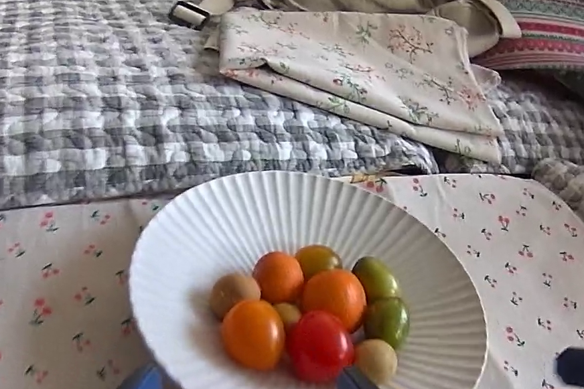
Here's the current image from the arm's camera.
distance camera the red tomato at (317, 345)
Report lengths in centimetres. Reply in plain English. It's about 25.3 cm away.
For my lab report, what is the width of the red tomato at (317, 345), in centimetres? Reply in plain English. I'd put it at 3.3 cm.
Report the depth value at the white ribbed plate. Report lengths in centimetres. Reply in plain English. It's roughly 32.8 cm from the lens.
